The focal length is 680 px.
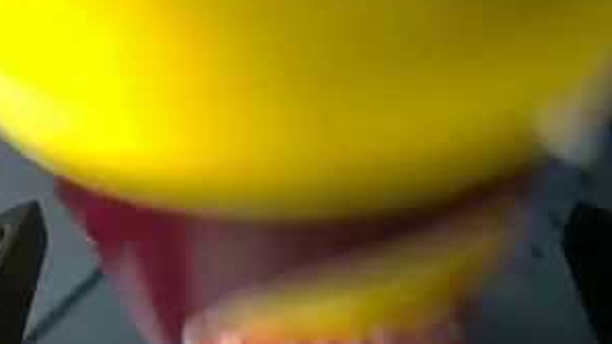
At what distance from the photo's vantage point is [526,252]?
10.64 inches

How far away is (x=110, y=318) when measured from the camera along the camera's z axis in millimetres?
261

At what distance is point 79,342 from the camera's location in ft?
0.833

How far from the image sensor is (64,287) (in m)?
0.269

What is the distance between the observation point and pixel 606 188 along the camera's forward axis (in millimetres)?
229

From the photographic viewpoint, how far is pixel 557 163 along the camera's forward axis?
23.7 cm

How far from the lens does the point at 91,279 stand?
0.272m
